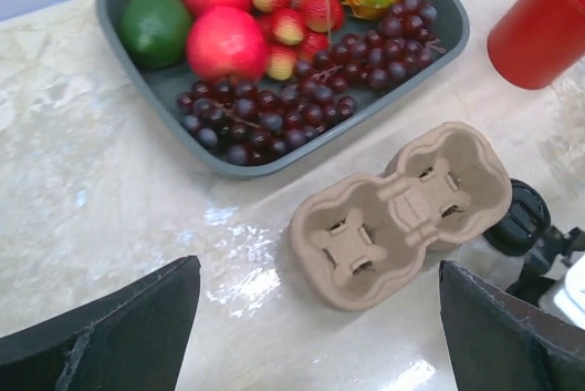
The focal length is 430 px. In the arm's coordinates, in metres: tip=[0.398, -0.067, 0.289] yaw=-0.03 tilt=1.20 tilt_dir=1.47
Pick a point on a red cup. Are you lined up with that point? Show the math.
Red cup: pixel (561, 16)
Spot straight below the gripper: (275, 322)
Offset right in the image: about 0.280 m
Offset up in the image: about 0.309 m
Image right, in the arm's axes = (cos(yaw), sin(yaw)) = (cos(-0.03), sin(-0.03)) = (1.000, -0.030)
Image up, in the arm's axes = (-sin(yaw), cos(yaw)) = (0.030, 1.000)
Move = offset right * image right + offset up * image up = 0.280 * (1.000, -0.030) + 0.309 * (0.030, 1.000) = (0.289, 0.301) m
New position = tip + move = (0.398, -0.067) + (0.289, 0.301) = (0.687, 0.234) m
Length of the move = sqrt(0.289^2 + 0.301^2) = 0.417 m
Lined up (within 0.02 m)? 0.417 >= 0.02, so no
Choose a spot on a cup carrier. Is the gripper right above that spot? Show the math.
Cup carrier: pixel (406, 209)
Spot straight below the gripper: (275, 322)
Offset right in the image: about 0.105 m
Offset up in the image: about 0.091 m
Image right, in the arm's axes = (cos(yaw), sin(yaw)) = (cos(-0.03), sin(-0.03)) = (1.000, -0.030)
Image up, in the arm's axes = (-sin(yaw), cos(yaw)) = (0.030, 1.000)
Move = offset right * image right + offset up * image up = 0.105 * (1.000, -0.030) + 0.091 * (0.030, 1.000) = (0.108, 0.088) m
New position = tip + move = (0.398, -0.067) + (0.108, 0.088) = (0.506, 0.021) m
Length of the move = sqrt(0.108^2 + 0.088^2) = 0.139 m
Lined up (within 0.02 m)? 0.139 >= 0.02, so no
